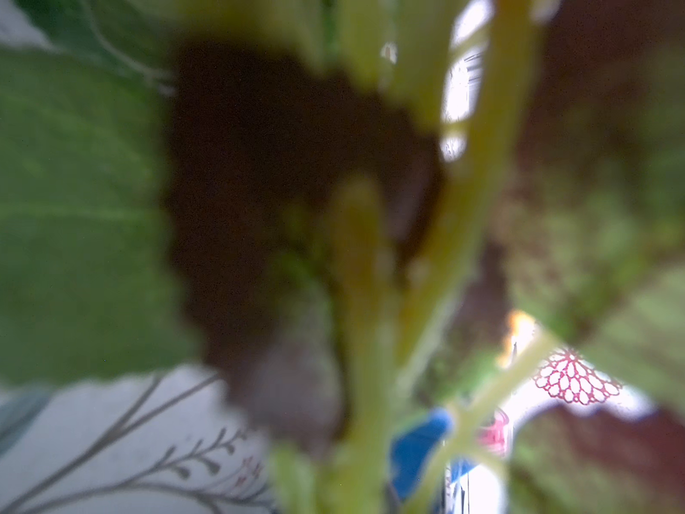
> Of point (62, 421) and point (253, 479), which is a longer way from the camera?
point (253, 479)
> How far into the scene is point (511, 367), counting from the camera in centimetres? Number only.
8.8
> Which is closer: point (532, 341), point (209, 387)?
point (209, 387)
> camera to point (34, 475) distance pls
In centimetres, please. Number only.
3.8
